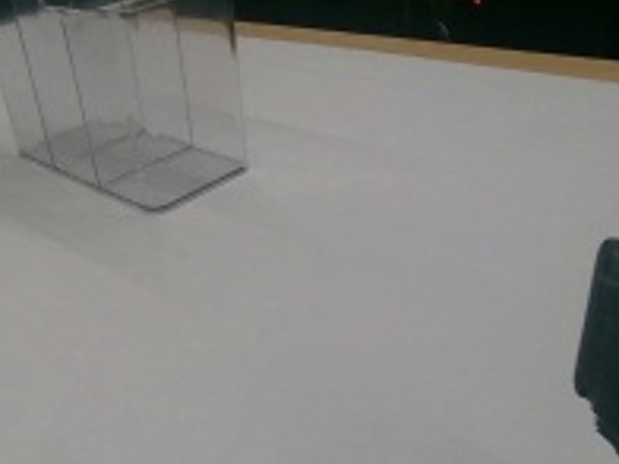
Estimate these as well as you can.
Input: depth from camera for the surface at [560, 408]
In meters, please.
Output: Close to 0.192 m.
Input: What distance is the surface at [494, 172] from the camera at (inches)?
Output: About 12.4 in.
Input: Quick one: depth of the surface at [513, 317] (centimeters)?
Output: Somewhere near 22.5 cm.
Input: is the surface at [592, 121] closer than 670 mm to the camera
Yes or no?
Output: yes
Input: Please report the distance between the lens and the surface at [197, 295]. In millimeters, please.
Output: Roughly 238 mm from the viewpoint.
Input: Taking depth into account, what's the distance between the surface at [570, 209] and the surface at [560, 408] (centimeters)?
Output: It comes to 11.1 cm.
